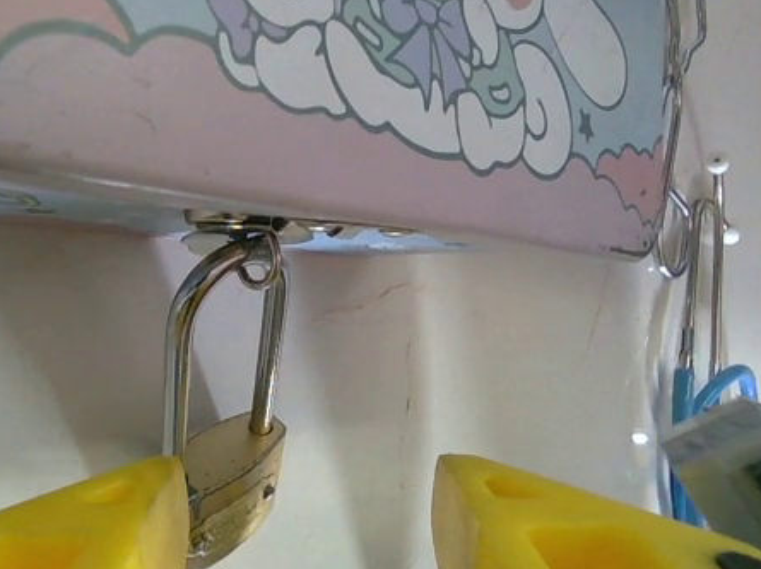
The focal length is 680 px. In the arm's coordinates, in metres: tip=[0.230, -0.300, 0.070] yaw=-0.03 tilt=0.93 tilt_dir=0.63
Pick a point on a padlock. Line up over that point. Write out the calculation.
Padlock: pixel (233, 472)
Where the gripper would land: (104, 433)
Error right in the picture ≈ 0.014 m
Error up in the picture ≈ -0.007 m
Picture right, in the arm's axes = (cos(yaw), sin(yaw)) = (cos(-0.03), sin(-0.03)) = (1.000, -0.030)
Picture up, in the arm's axes = (-sin(yaw), cos(yaw)) = (0.030, 1.000)
Move = error right * picture right + error up * picture up = 0.014 * (1.000, -0.030) + (-0.007) * (0.030, 1.000) = (0.014, -0.007) m
Goal = tip + move = (0.230, -0.300) + (0.014, -0.007) = (0.244, -0.307) m
Length of the move = sqrt(0.014^2 + (-0.007)^2) = 0.016 m
Lined up to begin with (within 0.02 m)? 0.016 < 0.02, so yes
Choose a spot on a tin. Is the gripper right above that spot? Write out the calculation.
Tin: pixel (94, 36)
Where the gripper would land: (104, 433)
Error right in the picture ≈ -0.043 m
Error up in the picture ≈ 0.048 m
Picture right, in the arm's axes = (cos(yaw), sin(yaw)) = (cos(-0.03), sin(-0.03)) = (1.000, -0.030)
Picture up, in the arm's axes = (-sin(yaw), cos(yaw)) = (0.030, 1.000)
Move = error right * picture right + error up * picture up = -0.043 * (1.000, -0.030) + 0.048 * (0.030, 1.000) = (-0.042, 0.049) m
Goal = tip + move = (0.230, -0.300) + (-0.042, 0.049) = (0.188, -0.251) m
Length of the move = sqrt((-0.042)^2 + 0.049^2) = 0.065 m
Lined up (within 0.02 m)? 0.065 >= 0.02, so no
